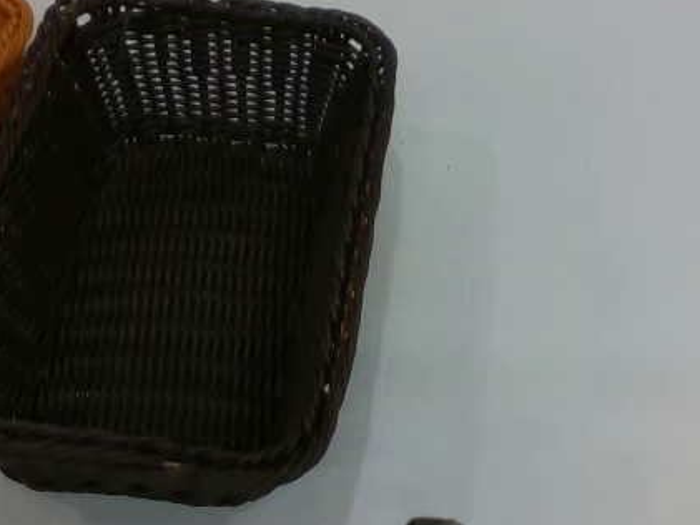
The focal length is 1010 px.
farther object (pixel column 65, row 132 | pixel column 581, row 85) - Pixel column 581, row 85.
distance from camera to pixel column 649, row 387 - 55.0 cm.
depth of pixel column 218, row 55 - 61.7 cm.
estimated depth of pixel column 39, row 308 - 55.2 cm.
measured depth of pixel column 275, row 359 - 55.1 cm.
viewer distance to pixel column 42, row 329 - 55.1 cm.
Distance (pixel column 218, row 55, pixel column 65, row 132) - 10.2 cm.
